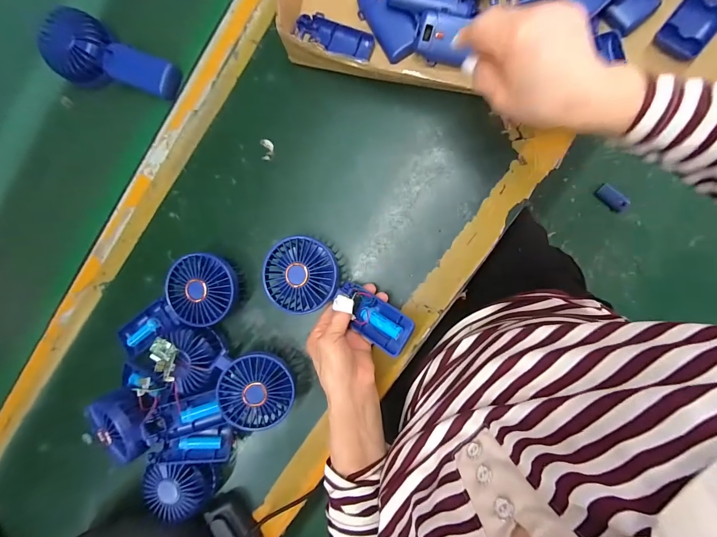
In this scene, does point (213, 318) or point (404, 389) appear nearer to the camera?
point (213, 318)

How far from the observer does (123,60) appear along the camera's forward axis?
42.7 centimetres

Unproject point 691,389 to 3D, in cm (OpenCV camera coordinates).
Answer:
(17.5, 6.4, 17.5)

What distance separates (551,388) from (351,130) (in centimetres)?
33.6

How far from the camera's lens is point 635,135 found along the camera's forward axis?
9.00 inches

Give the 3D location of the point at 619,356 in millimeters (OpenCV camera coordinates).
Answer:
(168, 57, 214)

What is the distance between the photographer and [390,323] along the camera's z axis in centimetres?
35.2

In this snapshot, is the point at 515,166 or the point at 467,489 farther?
the point at 515,166

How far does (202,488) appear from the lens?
0.419 m

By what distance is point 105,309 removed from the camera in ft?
1.550

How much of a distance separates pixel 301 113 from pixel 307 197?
0.337ft

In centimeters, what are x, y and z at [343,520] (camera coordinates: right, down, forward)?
(-1.5, 26.5, 34.9)

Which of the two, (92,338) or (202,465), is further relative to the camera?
(92,338)

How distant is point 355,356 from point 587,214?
105.5cm

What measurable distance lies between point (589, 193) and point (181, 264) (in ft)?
3.861

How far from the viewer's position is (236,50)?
0.416 m

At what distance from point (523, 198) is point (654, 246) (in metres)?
1.037

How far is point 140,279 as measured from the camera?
1.502ft

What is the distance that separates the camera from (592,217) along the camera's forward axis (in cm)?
106.1

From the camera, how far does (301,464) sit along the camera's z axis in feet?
1.391

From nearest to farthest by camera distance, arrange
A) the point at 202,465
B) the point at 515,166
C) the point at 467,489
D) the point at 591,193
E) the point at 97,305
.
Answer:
the point at 467,489, the point at 515,166, the point at 202,465, the point at 97,305, the point at 591,193

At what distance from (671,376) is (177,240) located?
50.2cm

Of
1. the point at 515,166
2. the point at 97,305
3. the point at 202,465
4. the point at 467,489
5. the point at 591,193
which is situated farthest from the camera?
the point at 591,193
